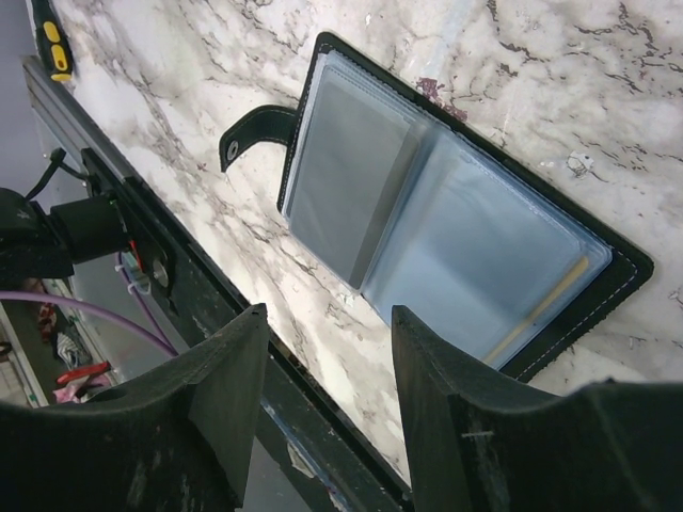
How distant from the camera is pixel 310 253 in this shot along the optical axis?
229 millimetres

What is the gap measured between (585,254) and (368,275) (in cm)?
9.9

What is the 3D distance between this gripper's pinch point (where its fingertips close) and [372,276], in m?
0.058

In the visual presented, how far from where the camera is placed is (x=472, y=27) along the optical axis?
0.460ft

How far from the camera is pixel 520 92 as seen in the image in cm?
13.7

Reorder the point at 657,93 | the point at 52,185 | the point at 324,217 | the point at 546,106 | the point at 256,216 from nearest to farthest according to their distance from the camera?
1. the point at 657,93
2. the point at 546,106
3. the point at 324,217
4. the point at 256,216
5. the point at 52,185

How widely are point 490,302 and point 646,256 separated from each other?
5.2cm

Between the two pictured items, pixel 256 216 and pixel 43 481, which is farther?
pixel 256 216

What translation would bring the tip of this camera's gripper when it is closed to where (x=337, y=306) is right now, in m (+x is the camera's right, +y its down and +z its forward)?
(0.002, 0.009, 0.099)

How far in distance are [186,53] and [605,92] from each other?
0.810 feet

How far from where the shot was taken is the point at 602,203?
13.1 cm

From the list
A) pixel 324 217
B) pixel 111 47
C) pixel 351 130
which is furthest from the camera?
pixel 111 47

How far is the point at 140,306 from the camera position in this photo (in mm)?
524

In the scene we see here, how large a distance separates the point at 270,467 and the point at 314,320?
22.7 centimetres

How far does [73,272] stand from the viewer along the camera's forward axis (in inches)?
16.10

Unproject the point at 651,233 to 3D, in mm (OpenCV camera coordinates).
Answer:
(92, -8, 125)

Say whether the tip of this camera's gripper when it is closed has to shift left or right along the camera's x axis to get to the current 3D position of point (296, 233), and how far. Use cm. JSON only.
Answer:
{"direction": "left", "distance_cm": 2.1}

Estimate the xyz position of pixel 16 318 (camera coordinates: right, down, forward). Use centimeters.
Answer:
(-179.2, 32.4, 225.5)

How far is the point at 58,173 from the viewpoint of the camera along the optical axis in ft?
2.022

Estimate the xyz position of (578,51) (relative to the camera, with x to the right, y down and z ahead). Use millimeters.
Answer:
(69, -61, 122)

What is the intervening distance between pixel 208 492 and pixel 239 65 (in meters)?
0.219

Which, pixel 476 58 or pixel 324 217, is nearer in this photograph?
pixel 476 58

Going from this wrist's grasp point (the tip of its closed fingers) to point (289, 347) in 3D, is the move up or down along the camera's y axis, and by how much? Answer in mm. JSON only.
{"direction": "down", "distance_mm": 45}

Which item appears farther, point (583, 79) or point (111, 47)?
point (111, 47)

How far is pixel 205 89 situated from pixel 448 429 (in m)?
0.265

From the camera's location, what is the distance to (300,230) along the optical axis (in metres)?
0.227

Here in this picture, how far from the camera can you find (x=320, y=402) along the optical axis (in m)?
0.312
